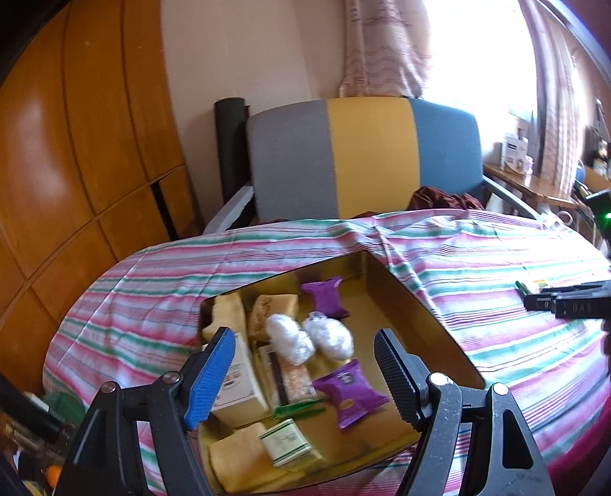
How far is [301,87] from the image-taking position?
963 millimetres

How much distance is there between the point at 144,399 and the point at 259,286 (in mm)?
288

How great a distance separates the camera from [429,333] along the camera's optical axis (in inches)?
9.77

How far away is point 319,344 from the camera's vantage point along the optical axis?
262 mm

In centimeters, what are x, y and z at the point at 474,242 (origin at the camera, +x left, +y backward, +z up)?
(-38.7, -42.9, 5.5)

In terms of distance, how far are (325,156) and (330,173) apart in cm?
7.6

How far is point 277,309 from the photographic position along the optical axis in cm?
31.6

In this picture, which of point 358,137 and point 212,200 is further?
point 212,200

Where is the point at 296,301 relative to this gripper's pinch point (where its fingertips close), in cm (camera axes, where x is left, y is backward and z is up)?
(1.1, -20.1, -1.5)

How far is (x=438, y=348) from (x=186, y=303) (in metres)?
0.423

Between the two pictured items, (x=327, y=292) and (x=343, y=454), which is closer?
(x=343, y=454)

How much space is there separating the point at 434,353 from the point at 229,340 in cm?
25.0

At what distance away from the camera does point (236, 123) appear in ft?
3.199

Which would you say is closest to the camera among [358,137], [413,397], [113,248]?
[413,397]

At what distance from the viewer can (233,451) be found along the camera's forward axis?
0.521 ft

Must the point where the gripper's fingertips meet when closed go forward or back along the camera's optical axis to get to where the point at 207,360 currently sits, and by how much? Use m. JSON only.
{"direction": "back", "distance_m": 0.045}

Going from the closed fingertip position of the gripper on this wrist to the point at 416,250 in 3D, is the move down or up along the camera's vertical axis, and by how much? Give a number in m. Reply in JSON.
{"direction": "up", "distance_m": 0.066}

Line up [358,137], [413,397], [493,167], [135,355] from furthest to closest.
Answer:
[493,167]
[358,137]
[135,355]
[413,397]

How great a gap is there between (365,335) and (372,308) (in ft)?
0.164

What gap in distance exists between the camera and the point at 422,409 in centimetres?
6.1

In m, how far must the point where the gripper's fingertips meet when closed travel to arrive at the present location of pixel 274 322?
0.141

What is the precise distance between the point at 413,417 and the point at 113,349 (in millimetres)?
477

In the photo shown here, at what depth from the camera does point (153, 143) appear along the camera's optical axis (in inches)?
35.45

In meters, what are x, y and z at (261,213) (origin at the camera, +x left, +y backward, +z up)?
(0.202, -1.073, 0.248)

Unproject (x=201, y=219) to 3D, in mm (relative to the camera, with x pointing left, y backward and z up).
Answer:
(666, -1402, 305)

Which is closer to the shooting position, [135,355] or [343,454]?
[343,454]

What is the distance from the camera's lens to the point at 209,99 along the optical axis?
3.288 ft
